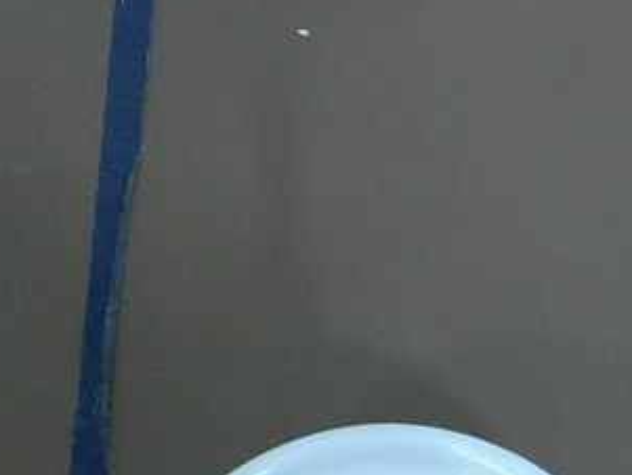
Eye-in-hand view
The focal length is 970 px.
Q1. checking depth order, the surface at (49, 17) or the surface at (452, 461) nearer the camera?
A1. The surface at (452, 461)

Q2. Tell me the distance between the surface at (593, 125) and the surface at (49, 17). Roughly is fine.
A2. About 130 mm

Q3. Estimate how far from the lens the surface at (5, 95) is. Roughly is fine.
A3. About 230 mm

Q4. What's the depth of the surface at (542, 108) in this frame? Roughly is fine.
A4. About 225 mm

